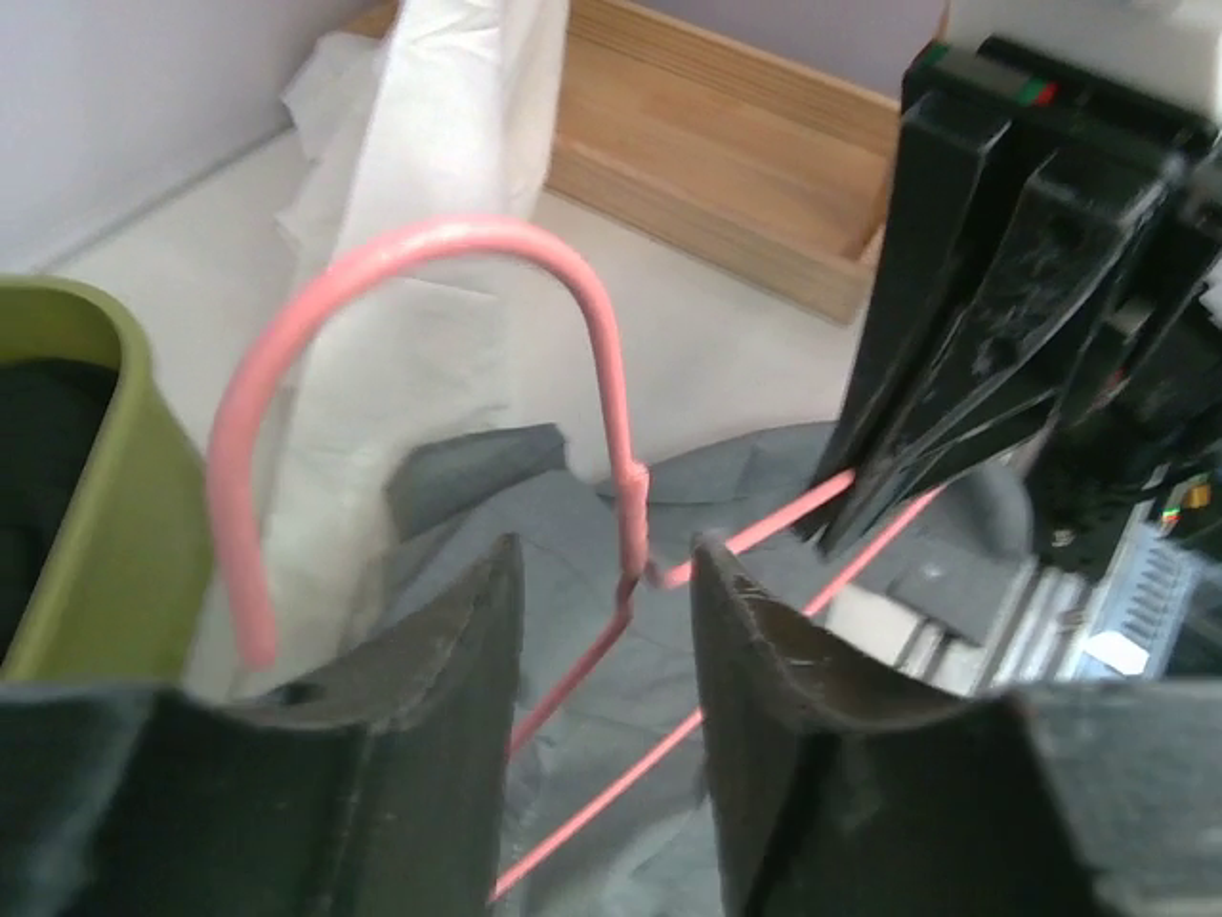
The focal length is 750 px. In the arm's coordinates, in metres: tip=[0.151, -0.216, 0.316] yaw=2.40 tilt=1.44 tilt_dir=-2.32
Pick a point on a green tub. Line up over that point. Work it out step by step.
Green tub: at (111, 612)
Where the gripper would land: (601, 771)
Offset right in the picture: about -0.224 m
Offset up in the picture: about 0.059 m
Picture right, in the arm's axes = (cos(yaw), sin(yaw)) = (cos(2.40), sin(2.40)) = (-0.737, 0.675)
Picture up, in the arm's axes = (-sin(yaw), cos(yaw)) = (-0.675, -0.737)
Move = offset right * picture right + offset up * picture up = -0.224 * (-0.737, 0.675) + 0.059 * (-0.675, -0.737) = (0.125, -0.195) m
Target = tip + move = (0.151, -0.216) + (0.125, -0.195) = (0.276, -0.411) m
Distance to move = sqrt(0.125^2 + (-0.195)^2) = 0.232 m
Lined up before moving (within 0.02 m)? 0.232 >= 0.02, so no
